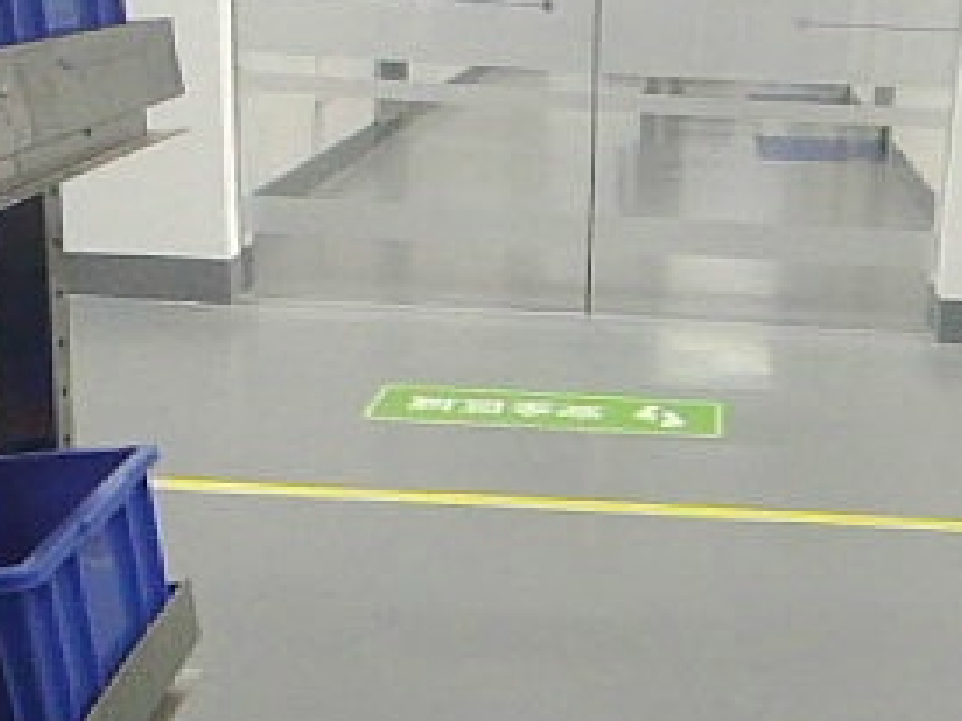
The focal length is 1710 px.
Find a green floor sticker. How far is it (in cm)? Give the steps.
Pixel: (411, 404)
Opposite edges: (376, 402), (722, 419)
Size in pixels = √((722 - 376)² + (419 - 402)²) = 346 px
Physical size ≈ 74.9 cm
Depth = focal length · physical size / size in pixels = 1710 · 74.9 / 346 = 370.2 cm
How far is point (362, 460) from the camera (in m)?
3.326
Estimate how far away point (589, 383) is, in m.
3.903
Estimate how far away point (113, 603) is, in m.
1.535
